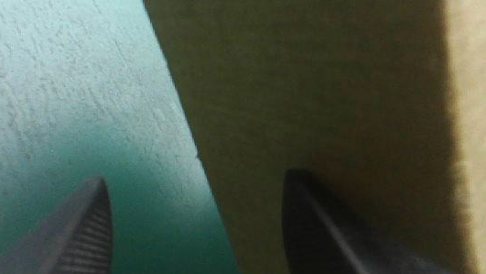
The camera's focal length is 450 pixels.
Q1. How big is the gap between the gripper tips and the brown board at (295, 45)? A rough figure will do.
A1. 5 centimeters away.

